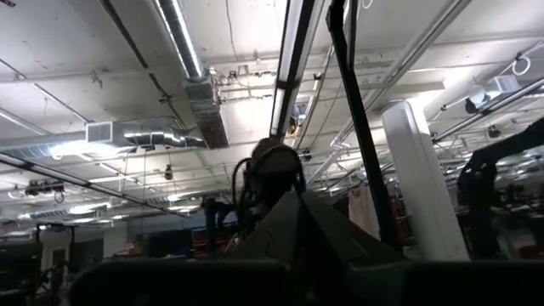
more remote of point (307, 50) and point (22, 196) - Point (22, 196)
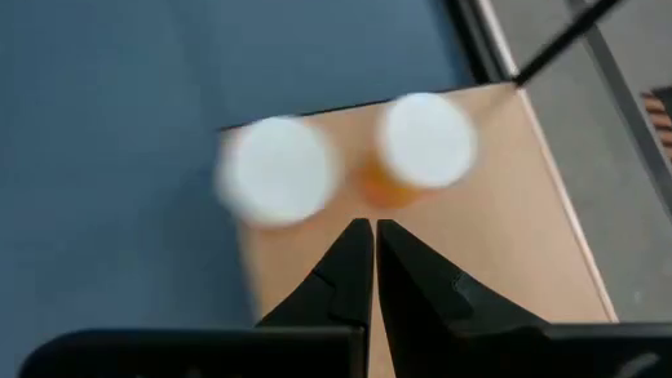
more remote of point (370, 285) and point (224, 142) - Point (224, 142)
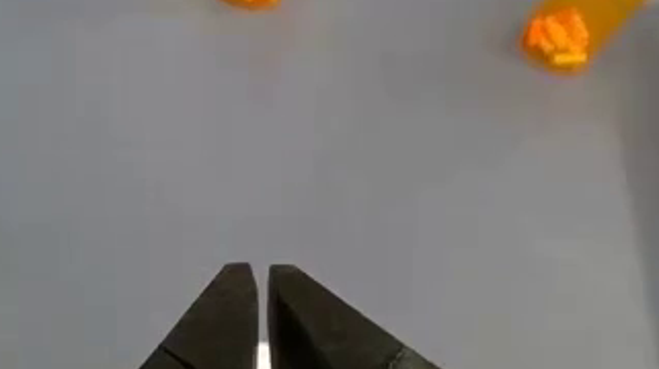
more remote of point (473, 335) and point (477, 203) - Point (477, 203)
